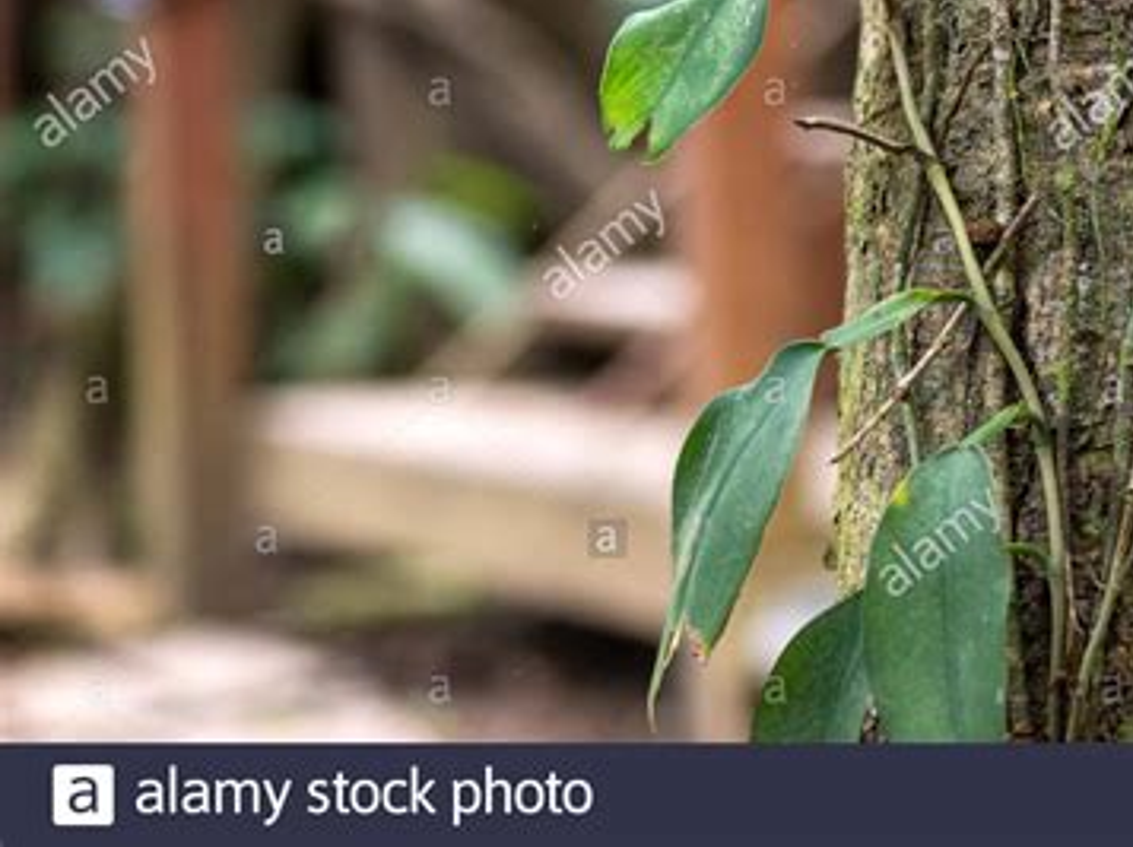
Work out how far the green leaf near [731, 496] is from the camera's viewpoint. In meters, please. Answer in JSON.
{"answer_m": 1.21}
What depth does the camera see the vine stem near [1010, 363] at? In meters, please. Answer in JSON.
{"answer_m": 1.22}
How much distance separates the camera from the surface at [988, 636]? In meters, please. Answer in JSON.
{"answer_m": 1.18}
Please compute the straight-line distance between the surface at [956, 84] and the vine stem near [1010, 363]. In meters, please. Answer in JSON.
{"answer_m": 0.10}
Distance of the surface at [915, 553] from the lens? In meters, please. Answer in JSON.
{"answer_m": 1.19}
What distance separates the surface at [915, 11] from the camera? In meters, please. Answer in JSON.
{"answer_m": 1.24}
